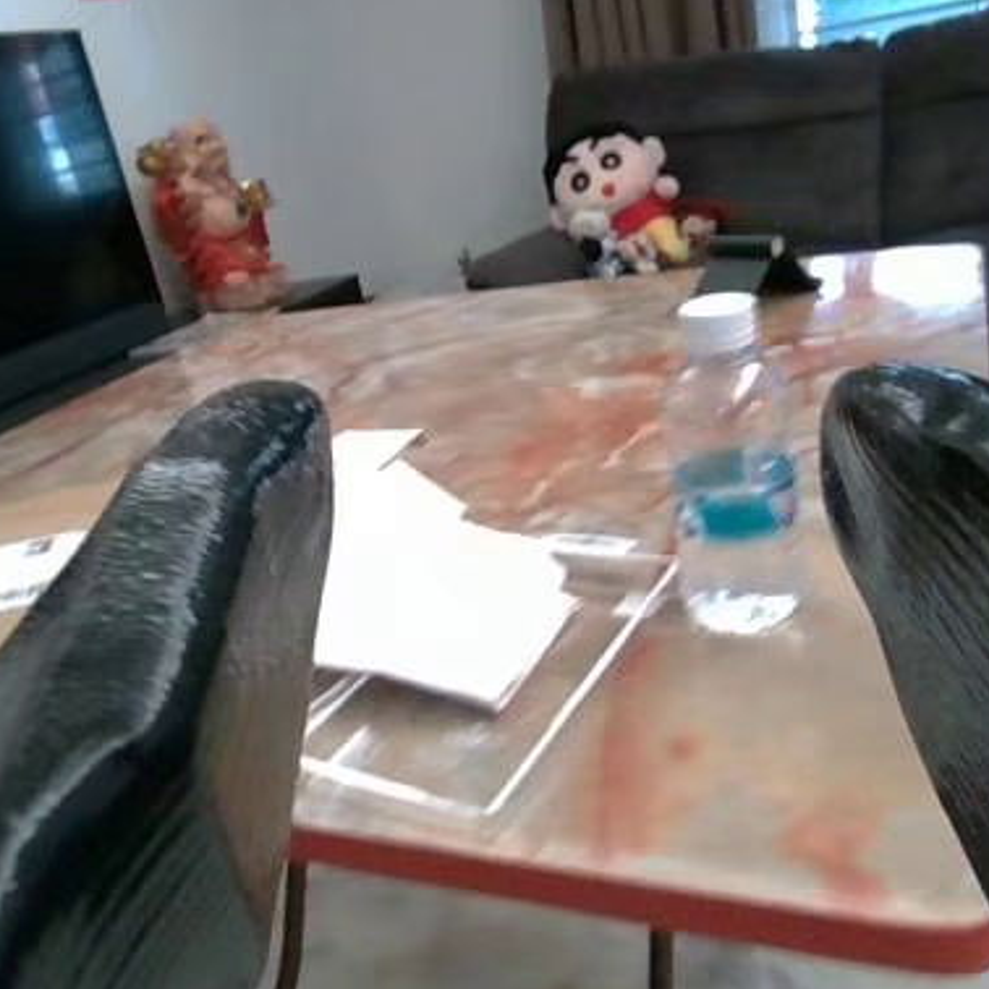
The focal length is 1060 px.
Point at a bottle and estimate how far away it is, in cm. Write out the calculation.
Location: (726, 401)
Endpoints: (715, 293), (747, 635)
Apparent span = √((747 - 715)² + (635 - 293)²) = 343 px
True span ≈ 13.8 cm
Distance from the camera = focal length × true span / apparent span = 1060 × 13.8 / 343 = 42.6 cm
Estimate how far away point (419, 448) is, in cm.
73.1
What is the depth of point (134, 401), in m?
1.055
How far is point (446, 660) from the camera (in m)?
0.420
